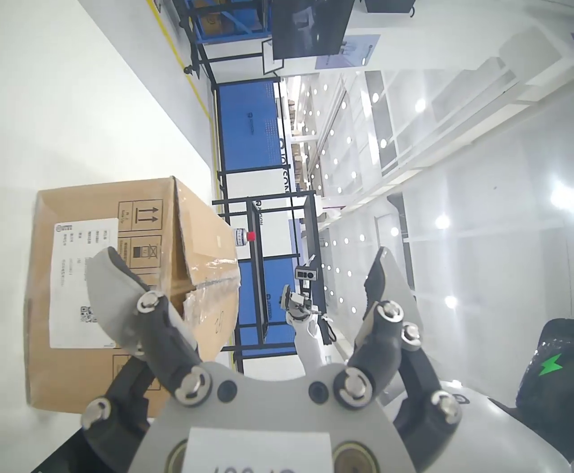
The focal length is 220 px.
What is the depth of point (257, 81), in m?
3.424
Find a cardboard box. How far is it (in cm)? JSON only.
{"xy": [172, 238], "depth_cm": 21.0}
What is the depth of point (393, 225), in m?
5.173
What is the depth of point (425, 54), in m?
2.852
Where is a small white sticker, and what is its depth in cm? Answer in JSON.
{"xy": [74, 327], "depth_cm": 19.6}
